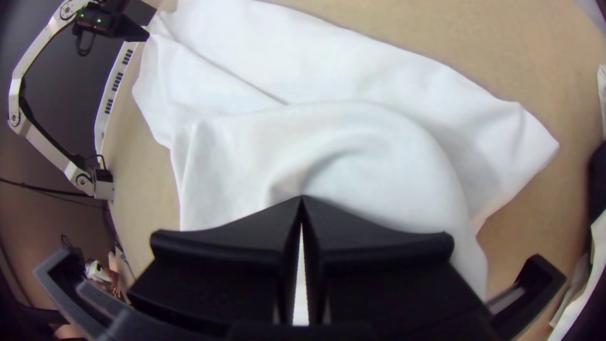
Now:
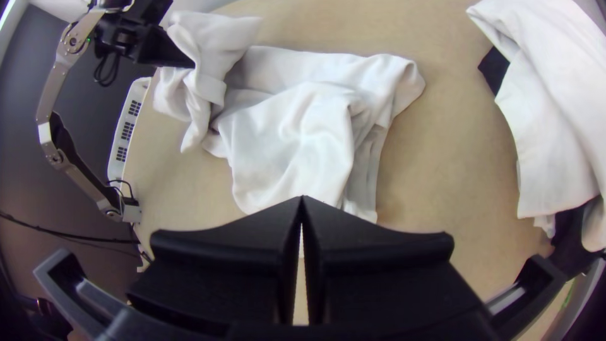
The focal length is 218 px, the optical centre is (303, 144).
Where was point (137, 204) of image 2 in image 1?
[111, 179]
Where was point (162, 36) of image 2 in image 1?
moved
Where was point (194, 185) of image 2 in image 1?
[160, 192]
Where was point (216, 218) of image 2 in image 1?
hidden
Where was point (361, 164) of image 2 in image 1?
hidden
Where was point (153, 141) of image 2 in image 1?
[129, 109]
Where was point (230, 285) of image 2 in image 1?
on the gripper
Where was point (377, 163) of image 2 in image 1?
hidden
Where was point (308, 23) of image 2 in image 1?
out of view
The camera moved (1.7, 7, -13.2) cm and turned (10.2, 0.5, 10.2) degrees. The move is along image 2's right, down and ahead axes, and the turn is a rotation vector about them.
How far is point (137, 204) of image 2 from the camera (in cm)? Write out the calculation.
Match in image 1: (111, 179)
Lens distortion: too large to triangulate
Depth by eye ≈ 50.1 cm
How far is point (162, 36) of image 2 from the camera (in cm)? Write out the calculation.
Match in image 1: it moved, so can't triangulate
Depth by eye ≈ 19.4 cm
